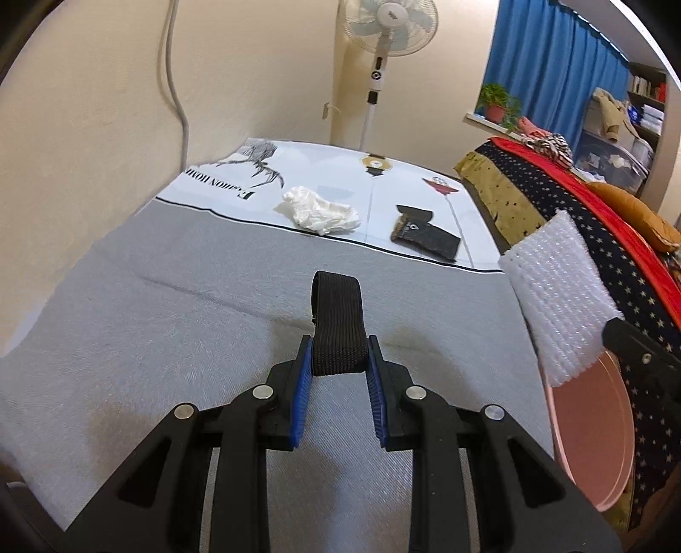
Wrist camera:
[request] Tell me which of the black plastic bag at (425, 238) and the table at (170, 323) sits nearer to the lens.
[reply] The table
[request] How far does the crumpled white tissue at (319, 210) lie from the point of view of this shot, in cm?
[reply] 29.2 cm
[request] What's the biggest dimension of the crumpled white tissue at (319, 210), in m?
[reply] 0.093 m
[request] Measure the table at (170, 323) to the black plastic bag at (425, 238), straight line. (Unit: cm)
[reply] 28.9 cm
